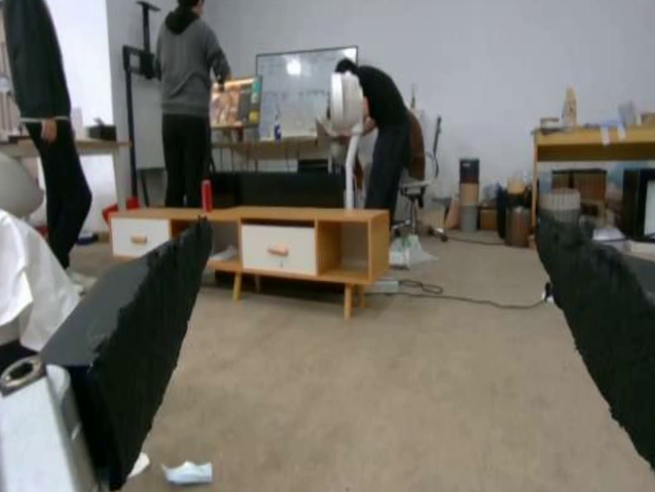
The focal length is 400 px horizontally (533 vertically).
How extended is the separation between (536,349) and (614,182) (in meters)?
2.90

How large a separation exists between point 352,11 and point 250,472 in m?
4.30

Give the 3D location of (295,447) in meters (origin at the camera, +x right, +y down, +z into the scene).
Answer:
(-0.084, 0.410, 1.098)

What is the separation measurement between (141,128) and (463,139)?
3325 mm

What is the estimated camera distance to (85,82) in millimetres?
3916

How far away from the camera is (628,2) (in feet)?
11.37

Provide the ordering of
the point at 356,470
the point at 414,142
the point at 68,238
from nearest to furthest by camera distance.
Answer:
the point at 356,470 < the point at 68,238 < the point at 414,142

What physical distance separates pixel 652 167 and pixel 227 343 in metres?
3.73

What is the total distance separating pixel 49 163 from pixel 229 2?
11.307ft

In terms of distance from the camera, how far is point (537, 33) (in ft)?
12.41

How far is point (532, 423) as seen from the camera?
45.33 inches

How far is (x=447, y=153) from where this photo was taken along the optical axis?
428.4 cm

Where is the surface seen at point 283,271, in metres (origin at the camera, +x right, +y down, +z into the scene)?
(-0.221, 0.095, 2.056)

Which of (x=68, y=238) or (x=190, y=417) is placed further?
(x=68, y=238)

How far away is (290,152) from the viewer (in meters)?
3.43

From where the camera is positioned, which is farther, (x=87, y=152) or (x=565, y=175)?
(x=565, y=175)

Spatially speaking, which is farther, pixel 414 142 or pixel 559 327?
pixel 414 142

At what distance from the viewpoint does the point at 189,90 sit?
9.551 ft

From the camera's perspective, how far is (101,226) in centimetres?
375.2

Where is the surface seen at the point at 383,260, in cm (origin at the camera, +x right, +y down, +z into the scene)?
(28.9, 5.1, 202.0)

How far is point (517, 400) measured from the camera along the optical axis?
1258 millimetres

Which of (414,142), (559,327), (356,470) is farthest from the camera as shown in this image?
(414,142)

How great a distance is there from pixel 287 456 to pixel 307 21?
14.544ft
